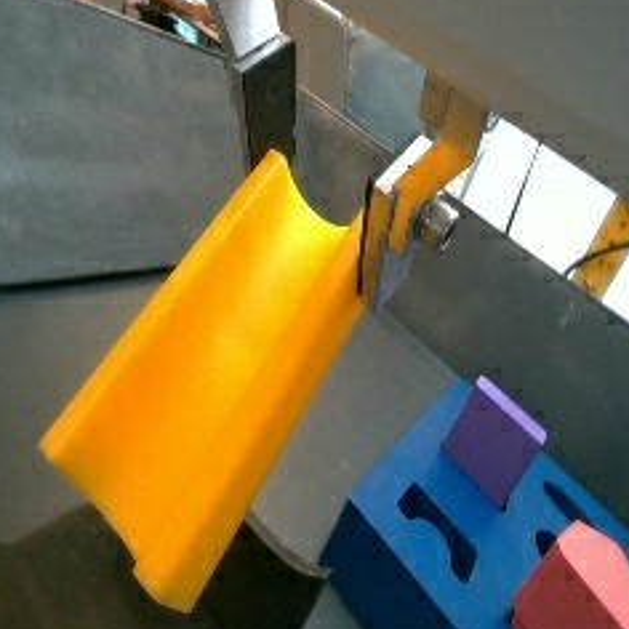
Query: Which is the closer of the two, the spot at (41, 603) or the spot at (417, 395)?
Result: the spot at (41, 603)
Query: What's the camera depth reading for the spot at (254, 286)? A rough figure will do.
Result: 13 centimeters
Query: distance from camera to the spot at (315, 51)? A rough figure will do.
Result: 147 centimeters
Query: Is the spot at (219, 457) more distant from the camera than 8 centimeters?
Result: yes
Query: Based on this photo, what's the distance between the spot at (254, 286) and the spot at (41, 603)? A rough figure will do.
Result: 16 centimeters
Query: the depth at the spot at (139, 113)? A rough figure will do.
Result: 43 centimeters
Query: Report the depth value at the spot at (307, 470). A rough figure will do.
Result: 33 centimeters
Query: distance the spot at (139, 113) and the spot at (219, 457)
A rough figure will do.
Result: 40 centimeters
